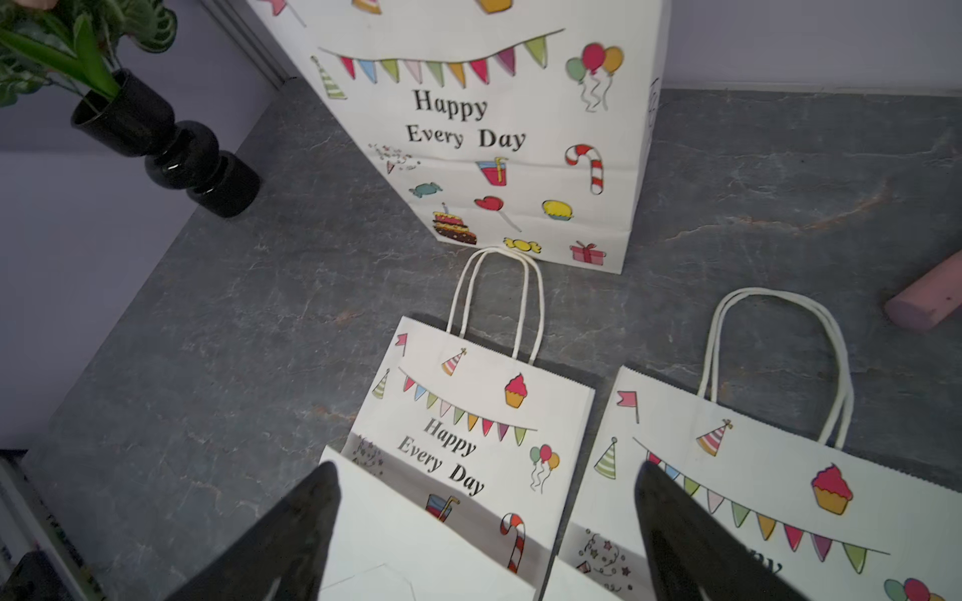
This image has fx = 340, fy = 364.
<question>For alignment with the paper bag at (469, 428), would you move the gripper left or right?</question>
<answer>left</answer>
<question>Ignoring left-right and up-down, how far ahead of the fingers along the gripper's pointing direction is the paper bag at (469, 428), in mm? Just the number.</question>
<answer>161</answer>
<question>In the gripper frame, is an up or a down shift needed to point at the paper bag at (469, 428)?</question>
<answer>down</answer>
